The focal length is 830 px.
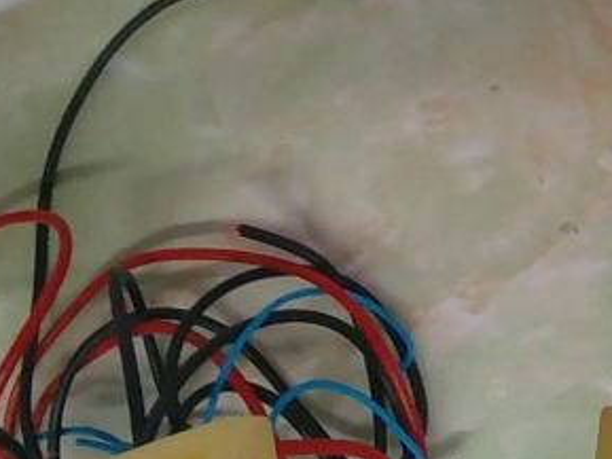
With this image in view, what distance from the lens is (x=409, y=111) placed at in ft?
0.721

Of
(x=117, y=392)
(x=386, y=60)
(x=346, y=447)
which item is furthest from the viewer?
(x=117, y=392)

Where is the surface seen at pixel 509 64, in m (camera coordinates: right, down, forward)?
(0.054, -0.044, 0.212)

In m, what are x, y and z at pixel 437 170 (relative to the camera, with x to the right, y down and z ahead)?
(0.035, -0.016, 0.219)

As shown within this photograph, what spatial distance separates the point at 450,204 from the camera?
21.9 centimetres

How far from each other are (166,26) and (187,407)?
0.104 m

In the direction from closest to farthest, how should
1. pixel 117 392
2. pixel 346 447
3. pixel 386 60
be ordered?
pixel 346 447
pixel 386 60
pixel 117 392

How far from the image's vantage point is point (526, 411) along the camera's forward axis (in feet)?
0.712

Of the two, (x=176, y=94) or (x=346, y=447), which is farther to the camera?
(x=176, y=94)

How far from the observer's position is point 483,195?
0.216 metres

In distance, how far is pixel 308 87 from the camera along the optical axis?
226 millimetres

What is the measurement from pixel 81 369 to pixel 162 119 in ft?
0.239

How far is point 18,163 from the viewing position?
0.816 feet

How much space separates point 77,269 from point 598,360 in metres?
0.146

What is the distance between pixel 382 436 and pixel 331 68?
9.9 cm

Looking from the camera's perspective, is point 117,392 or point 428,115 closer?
point 428,115

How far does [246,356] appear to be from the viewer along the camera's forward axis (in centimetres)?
23.2

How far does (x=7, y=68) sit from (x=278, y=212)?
0.298ft

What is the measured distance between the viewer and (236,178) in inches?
9.17

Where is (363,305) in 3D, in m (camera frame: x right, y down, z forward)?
(0.015, 0.019, 0.219)

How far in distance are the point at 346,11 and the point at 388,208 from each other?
0.181ft

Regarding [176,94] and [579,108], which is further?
[176,94]

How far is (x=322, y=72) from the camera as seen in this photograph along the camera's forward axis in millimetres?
225
